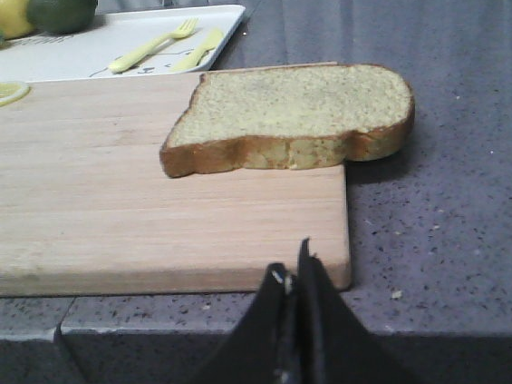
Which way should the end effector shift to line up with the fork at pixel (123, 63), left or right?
Left.
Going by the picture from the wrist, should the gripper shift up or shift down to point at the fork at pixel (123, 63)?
Up.
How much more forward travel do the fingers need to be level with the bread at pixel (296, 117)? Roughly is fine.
6 inches.
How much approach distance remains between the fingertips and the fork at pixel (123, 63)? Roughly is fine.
15 inches.
